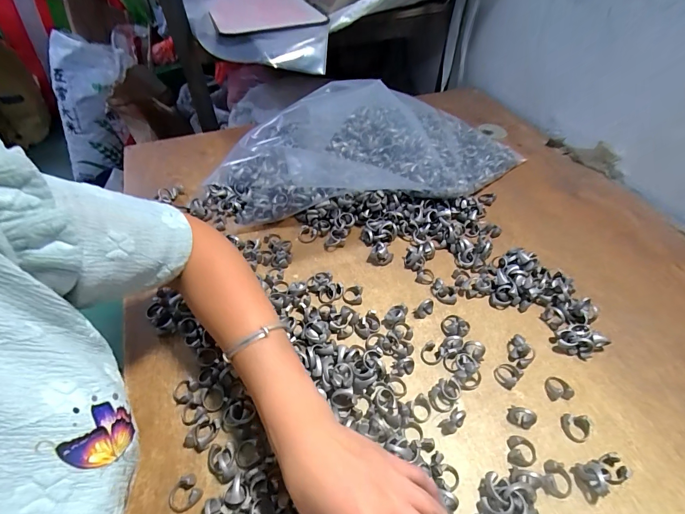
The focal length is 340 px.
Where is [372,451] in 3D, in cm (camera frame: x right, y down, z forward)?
(2.2, 14.5, 25.4)

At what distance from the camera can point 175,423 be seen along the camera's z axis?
0.334 metres

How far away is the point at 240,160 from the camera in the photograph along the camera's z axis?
1.751 feet

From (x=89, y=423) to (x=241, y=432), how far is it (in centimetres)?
14.9

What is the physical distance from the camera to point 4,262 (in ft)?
0.609

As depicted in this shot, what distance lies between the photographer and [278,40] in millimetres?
574

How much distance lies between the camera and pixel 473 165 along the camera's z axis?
0.576 m

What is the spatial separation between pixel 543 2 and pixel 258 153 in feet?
2.130

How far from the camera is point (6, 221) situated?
18.5 cm

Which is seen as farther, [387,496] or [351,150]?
[351,150]

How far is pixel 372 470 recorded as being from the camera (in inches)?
9.31

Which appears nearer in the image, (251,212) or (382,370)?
(382,370)

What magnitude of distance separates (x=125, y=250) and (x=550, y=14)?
0.860m

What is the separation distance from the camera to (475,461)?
0.320m

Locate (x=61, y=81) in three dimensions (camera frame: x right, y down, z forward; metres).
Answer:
(-1.181, -0.738, 1.435)

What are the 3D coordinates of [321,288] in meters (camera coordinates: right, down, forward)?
(-0.026, 0.040, 0.434)

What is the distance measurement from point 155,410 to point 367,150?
0.452m

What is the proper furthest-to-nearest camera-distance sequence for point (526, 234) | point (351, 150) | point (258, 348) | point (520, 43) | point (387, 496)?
point (520, 43), point (351, 150), point (526, 234), point (258, 348), point (387, 496)

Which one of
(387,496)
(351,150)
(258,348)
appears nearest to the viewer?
(387,496)

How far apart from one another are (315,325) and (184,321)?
0.498 feet

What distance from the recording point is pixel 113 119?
1.560 metres

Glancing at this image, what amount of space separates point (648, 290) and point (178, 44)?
34.92 inches

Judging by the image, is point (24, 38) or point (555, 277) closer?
point (555, 277)
